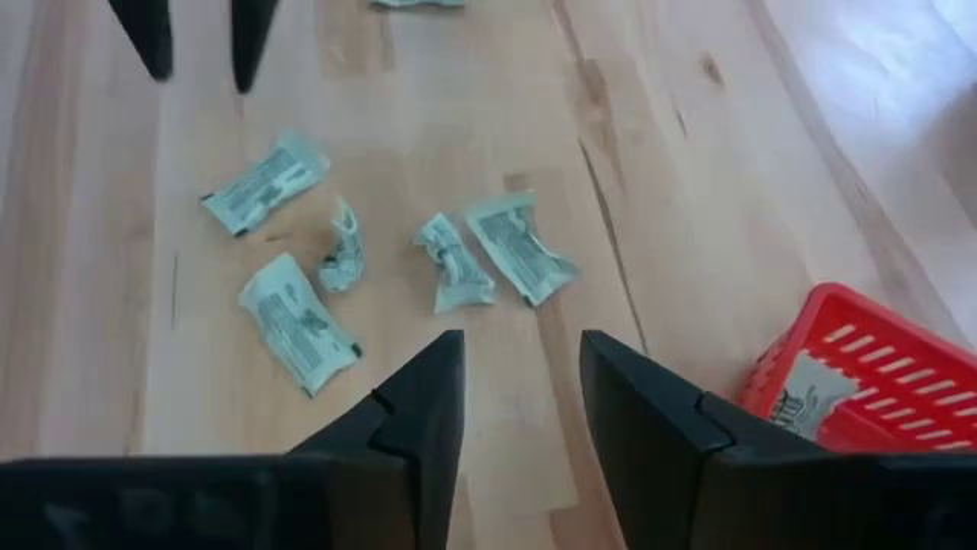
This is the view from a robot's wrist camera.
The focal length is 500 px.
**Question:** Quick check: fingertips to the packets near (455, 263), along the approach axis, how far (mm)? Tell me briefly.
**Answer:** Approximately 114 millimeters.

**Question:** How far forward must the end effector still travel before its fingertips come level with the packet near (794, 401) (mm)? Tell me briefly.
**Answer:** Still 69 millimeters.

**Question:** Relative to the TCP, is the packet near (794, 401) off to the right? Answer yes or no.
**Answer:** yes

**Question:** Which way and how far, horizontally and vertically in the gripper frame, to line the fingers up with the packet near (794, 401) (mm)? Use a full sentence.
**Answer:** It's 110 millimeters to the right and 60 millimeters down in the gripper's frame.

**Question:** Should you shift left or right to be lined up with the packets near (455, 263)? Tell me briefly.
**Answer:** Going by the photo, left.

